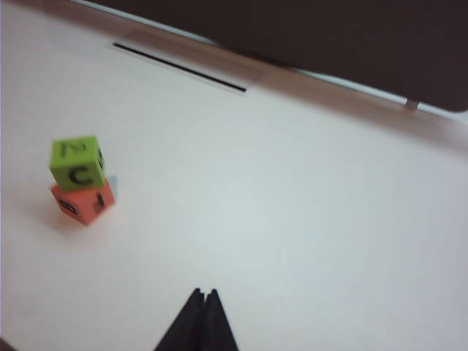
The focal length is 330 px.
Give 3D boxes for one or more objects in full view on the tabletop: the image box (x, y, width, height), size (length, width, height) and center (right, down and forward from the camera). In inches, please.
orange cube: [51, 179, 64, 46], [2.7, 1.4, 2.0], [-7.8, 1.6, 17.9] in

